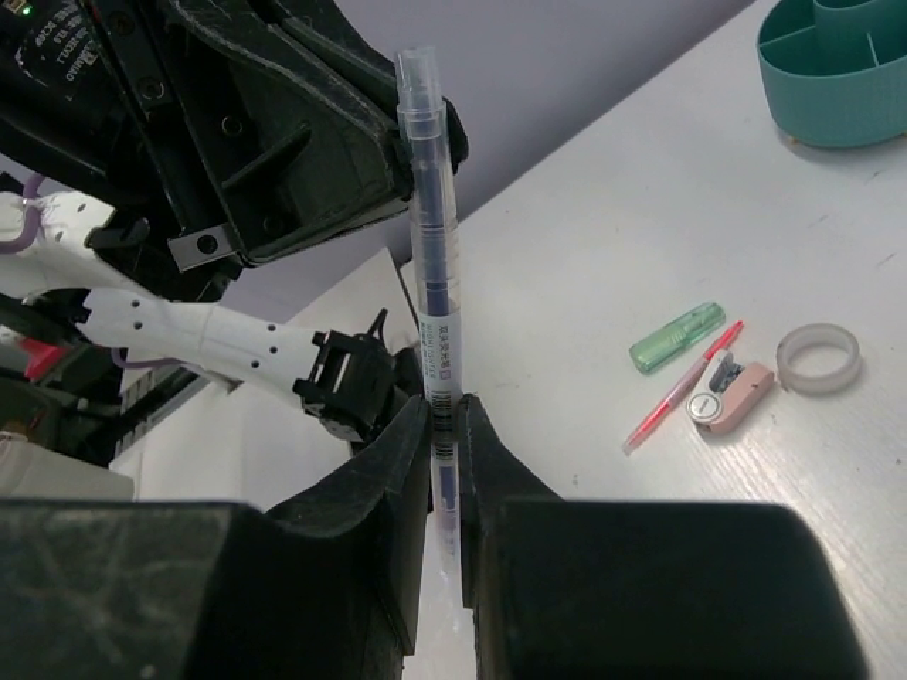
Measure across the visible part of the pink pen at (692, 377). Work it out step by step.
True size ≈ 14.3 cm
Opposite edges: (624, 451), (741, 324)
Size in the image = √((741 - 624)² + (451 - 324)²) = 173 px
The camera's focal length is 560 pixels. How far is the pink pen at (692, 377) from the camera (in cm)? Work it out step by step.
Depth = focal length × true size / size in the image = 560 × 14.3 / 173 = 46.3 cm
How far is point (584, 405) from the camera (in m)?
0.500
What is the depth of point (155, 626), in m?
0.030
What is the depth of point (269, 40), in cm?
13.7
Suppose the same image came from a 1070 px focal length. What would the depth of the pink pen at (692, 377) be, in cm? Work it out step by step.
Depth = focal length × true size / size in the image = 1070 × 14.3 / 173 = 88.4 cm
